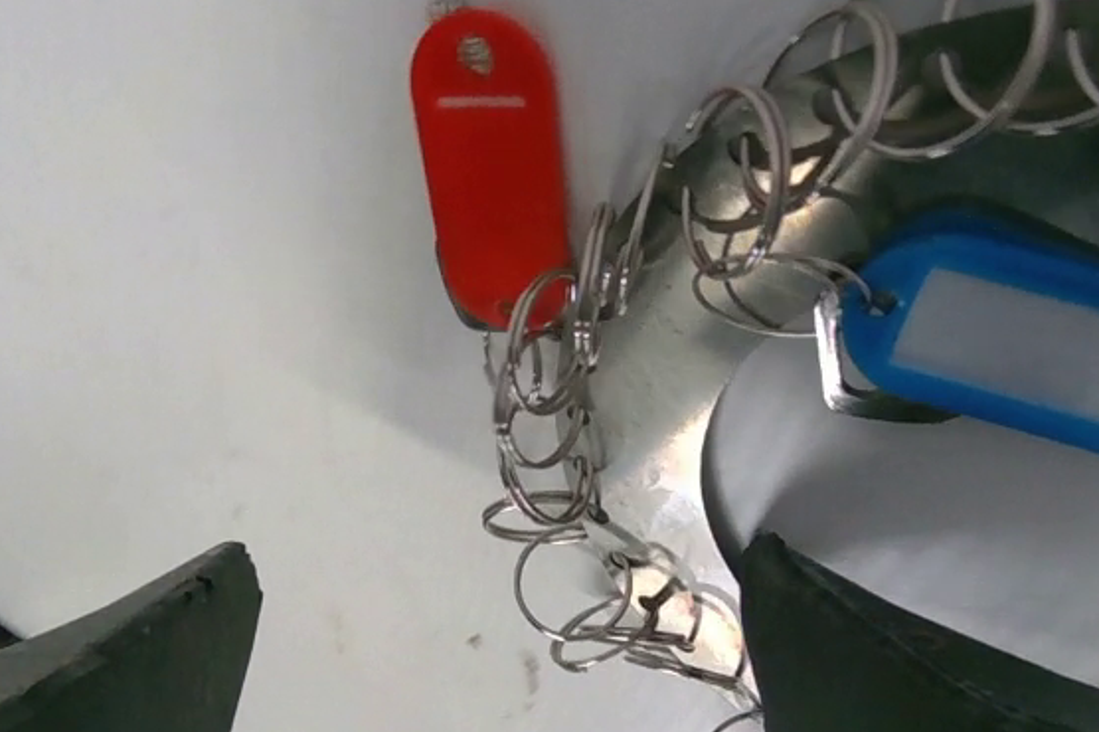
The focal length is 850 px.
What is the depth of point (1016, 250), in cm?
8.5
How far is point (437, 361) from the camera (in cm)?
16.2
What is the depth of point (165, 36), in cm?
14.8
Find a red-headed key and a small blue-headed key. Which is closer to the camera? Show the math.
Red-headed key: pixel (483, 84), depth ≈ 11.1 cm
Small blue-headed key: pixel (1024, 335), depth ≈ 8.9 cm
Depths: 8.9 < 11.1
Closer: small blue-headed key
